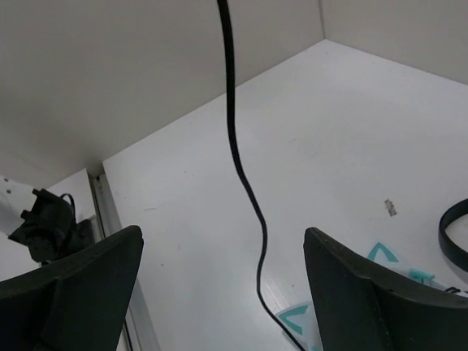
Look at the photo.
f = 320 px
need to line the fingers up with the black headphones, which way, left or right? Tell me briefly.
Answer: Measured against the claw, the black headphones lie right.
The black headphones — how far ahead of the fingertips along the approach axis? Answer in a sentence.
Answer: The forward offset of the black headphones from the gripper's fingertips along the gripper's axis is 8.7 cm.
